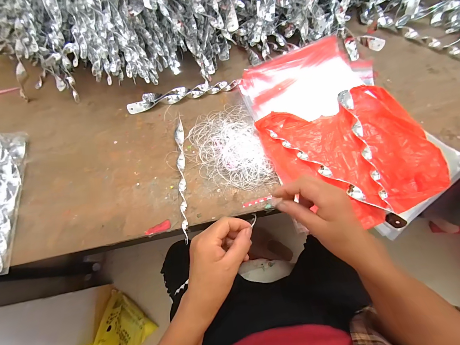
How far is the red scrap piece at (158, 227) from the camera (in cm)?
37.5
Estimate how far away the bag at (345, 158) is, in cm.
38.9
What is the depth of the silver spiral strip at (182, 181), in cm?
40.8
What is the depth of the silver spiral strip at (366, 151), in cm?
40.0
